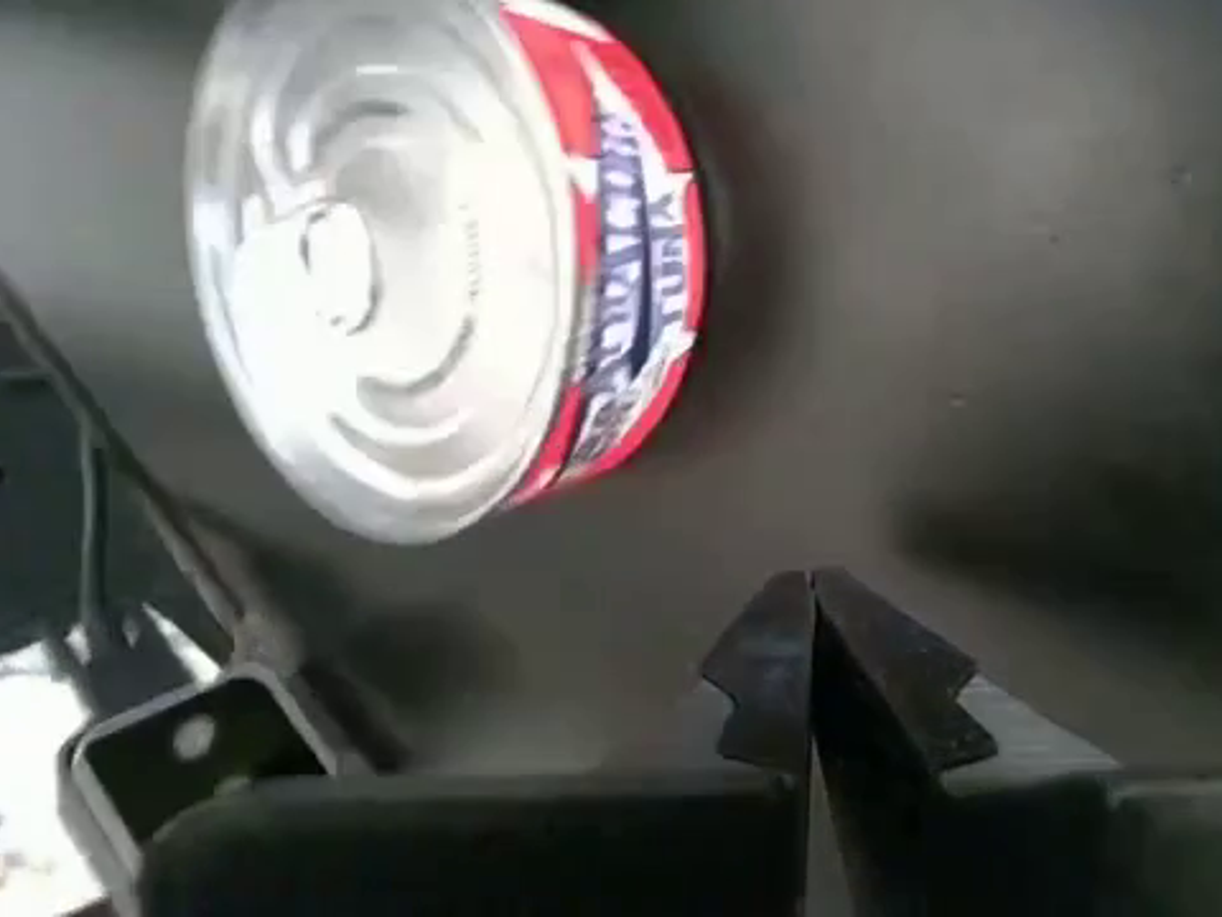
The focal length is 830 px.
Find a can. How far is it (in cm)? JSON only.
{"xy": [444, 194], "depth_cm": 10.6}
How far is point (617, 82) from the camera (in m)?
0.12
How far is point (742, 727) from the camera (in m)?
0.06
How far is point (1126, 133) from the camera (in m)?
0.10
